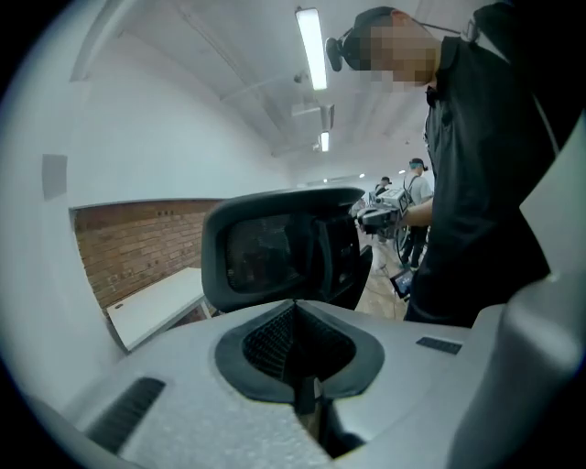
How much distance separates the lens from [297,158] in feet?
16.044

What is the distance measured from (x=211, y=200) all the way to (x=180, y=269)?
951 mm

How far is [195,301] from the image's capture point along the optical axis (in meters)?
0.641

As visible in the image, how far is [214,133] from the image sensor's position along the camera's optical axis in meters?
1.554

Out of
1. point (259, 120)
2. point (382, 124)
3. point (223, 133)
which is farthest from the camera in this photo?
point (382, 124)

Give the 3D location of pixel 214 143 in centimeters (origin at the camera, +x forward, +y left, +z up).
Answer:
(157.1, 110.0, 123.6)

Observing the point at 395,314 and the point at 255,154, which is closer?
the point at 395,314

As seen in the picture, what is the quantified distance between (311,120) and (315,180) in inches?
114.86

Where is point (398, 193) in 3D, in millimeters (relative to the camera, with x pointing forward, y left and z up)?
(366, -329, 121)

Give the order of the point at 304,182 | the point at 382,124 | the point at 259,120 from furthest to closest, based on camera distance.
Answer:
the point at 304,182, the point at 382,124, the point at 259,120

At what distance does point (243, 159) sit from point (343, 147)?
396.7 cm

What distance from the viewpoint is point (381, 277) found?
1.799 meters

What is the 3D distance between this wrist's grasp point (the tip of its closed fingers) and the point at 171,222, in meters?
1.551

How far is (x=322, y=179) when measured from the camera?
5017mm

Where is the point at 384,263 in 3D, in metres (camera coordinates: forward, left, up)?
(2.167, -1.593, -0.552)

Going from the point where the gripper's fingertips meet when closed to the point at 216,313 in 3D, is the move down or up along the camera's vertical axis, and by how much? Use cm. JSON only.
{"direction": "down", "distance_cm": 93.8}

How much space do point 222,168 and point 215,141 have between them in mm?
397

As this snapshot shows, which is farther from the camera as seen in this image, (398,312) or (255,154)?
(255,154)

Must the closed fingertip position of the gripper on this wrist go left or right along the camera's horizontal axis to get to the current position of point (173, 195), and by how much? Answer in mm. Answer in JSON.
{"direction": "left", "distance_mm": 1150}

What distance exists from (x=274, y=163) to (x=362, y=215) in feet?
13.126

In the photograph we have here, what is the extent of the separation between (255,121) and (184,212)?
2.503 m

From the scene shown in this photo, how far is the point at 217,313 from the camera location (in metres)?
1.412

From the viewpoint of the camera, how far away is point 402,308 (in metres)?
1.136

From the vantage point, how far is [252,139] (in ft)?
8.535

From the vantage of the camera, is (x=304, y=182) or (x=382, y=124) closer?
(x=382, y=124)

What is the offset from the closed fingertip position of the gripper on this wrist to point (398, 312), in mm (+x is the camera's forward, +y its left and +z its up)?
(991, -1067, -776)

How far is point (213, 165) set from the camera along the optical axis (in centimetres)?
158.0
